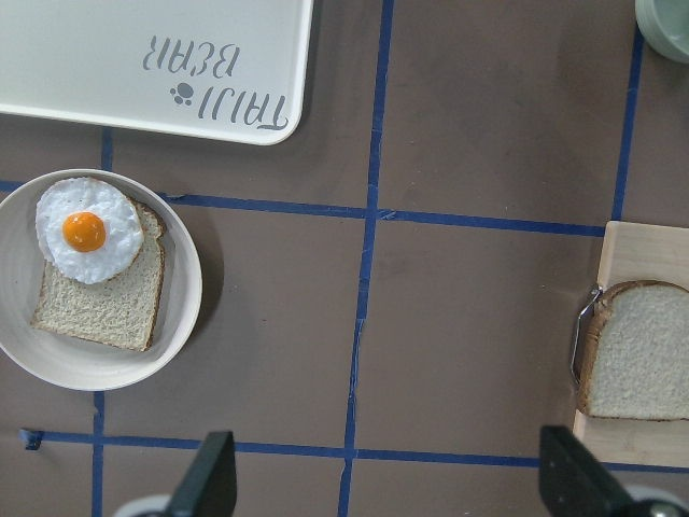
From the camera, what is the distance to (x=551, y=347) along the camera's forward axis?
0.495m

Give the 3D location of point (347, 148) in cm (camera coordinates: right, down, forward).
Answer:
(-0.3, -10.0, 46.3)

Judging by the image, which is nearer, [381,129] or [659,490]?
[381,129]

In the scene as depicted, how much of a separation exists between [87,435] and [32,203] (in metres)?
0.228

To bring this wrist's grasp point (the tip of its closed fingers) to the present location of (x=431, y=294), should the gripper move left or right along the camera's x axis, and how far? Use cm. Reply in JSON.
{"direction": "right", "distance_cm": 6.7}

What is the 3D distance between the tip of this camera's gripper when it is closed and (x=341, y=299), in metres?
0.321

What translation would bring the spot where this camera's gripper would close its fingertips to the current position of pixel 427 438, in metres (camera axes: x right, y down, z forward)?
(0.067, 0.125, 0.341)

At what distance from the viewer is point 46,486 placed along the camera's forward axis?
48.9 cm

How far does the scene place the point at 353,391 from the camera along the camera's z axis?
1.612ft

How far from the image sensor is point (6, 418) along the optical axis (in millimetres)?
479

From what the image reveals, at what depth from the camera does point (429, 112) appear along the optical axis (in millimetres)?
463

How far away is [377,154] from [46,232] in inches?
11.87

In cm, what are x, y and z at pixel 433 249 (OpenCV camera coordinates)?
(7.9, -0.6, 47.8)

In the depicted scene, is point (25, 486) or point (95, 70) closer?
point (95, 70)

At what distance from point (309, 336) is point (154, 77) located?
0.911ft

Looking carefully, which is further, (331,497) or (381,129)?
(331,497)

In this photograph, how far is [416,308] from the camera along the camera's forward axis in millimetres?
484

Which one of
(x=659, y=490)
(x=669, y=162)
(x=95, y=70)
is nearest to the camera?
(x=95, y=70)

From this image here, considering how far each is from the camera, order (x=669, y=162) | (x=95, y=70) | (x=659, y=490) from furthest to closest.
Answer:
(x=659, y=490) > (x=669, y=162) > (x=95, y=70)

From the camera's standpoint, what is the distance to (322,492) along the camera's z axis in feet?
1.648

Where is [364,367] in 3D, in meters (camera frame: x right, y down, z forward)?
(0.013, 0.111, 0.489)

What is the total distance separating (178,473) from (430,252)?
1.085ft

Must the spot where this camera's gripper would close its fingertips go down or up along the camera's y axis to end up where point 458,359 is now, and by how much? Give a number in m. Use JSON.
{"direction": "down", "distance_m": 0.043}

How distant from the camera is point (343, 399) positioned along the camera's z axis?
492 millimetres

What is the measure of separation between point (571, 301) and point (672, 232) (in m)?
0.113

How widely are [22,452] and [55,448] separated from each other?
0.109 feet

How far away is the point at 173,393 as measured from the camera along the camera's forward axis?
483 mm
